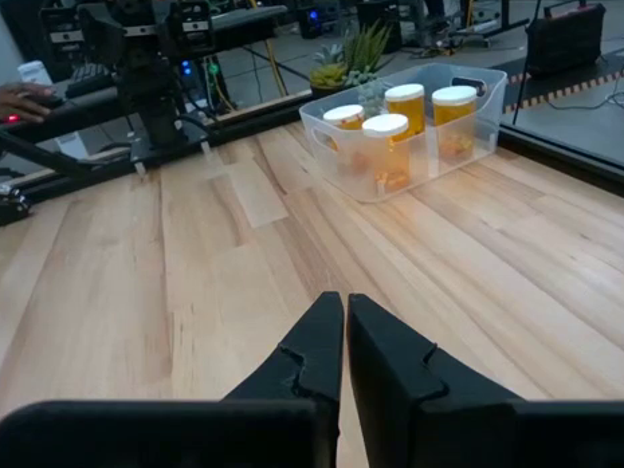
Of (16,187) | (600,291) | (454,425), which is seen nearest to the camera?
(454,425)

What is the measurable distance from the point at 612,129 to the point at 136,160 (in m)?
2.594

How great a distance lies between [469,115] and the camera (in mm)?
440

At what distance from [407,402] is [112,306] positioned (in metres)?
0.378

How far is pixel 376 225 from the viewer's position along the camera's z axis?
0.408 m

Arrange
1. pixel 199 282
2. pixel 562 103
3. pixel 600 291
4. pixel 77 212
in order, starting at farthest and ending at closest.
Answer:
pixel 562 103, pixel 77 212, pixel 199 282, pixel 600 291

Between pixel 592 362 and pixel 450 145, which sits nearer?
pixel 592 362

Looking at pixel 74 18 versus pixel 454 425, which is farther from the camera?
pixel 74 18

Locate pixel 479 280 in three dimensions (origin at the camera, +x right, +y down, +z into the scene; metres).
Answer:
(0.123, 0.034, 0.318)

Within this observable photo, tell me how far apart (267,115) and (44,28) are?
0.344 meters

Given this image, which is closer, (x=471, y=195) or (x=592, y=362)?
(x=592, y=362)

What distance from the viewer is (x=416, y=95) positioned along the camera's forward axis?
0.500 metres

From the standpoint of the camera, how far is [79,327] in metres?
0.367

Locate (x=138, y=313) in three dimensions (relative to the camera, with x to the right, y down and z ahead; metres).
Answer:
(-0.148, 0.068, 0.369)

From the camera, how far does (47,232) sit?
554 mm

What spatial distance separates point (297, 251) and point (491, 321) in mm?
179

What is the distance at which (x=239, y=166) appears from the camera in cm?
60.5

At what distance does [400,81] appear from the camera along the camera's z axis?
541 mm

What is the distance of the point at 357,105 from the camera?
1.621 ft

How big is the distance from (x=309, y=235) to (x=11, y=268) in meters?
0.349

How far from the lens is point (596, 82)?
9.787 feet

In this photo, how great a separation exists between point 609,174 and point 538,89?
10.400 ft

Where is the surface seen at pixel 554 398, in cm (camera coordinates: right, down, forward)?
(12.9, 8.8, 23.0)
